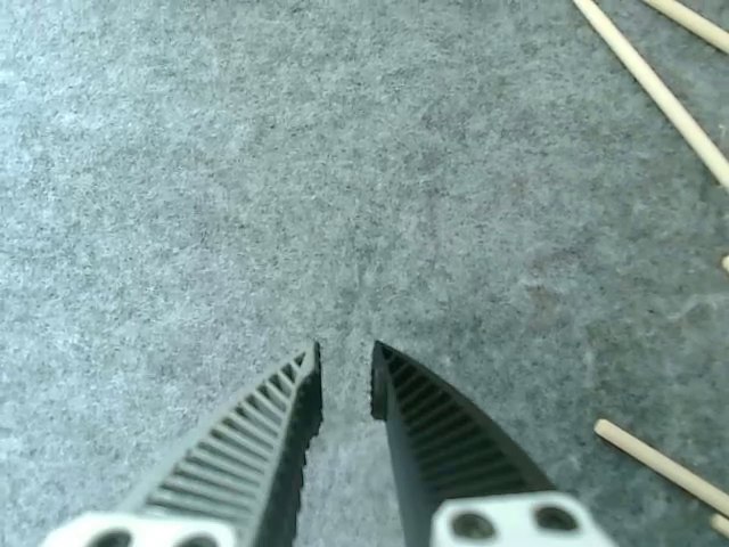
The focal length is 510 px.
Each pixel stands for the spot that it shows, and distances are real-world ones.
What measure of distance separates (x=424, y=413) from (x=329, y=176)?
0.124 metres

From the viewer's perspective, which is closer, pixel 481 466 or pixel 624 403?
pixel 481 466

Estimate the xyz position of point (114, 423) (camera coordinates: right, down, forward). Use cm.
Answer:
(-9.2, 5.5, 19.2)

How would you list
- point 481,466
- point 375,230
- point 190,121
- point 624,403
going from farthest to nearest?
point 190,121 > point 375,230 > point 624,403 > point 481,466

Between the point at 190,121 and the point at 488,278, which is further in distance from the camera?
the point at 190,121

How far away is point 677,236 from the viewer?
7.16 inches

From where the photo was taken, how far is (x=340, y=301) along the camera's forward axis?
0.192 metres

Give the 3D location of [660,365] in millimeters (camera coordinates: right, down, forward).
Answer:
(99, 30, 172)

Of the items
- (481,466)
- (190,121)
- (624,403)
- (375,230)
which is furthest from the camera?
(190,121)

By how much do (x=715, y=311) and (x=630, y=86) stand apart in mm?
90

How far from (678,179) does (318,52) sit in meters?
0.150

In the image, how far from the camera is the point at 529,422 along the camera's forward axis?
17.3cm

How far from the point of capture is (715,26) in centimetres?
19.4

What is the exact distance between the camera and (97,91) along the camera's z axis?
0.231 m

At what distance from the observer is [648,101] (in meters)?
0.196

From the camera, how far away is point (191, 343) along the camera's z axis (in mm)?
196

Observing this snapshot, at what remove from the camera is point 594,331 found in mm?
177

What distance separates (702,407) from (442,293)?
9.1 cm

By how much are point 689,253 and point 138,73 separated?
0.235 meters

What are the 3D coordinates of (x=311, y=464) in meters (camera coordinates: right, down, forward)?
(-0.018, 0.066, 0.179)

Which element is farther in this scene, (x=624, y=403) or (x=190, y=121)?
(x=190, y=121)

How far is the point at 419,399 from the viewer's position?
10.8 cm

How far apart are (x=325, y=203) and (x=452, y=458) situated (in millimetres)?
132
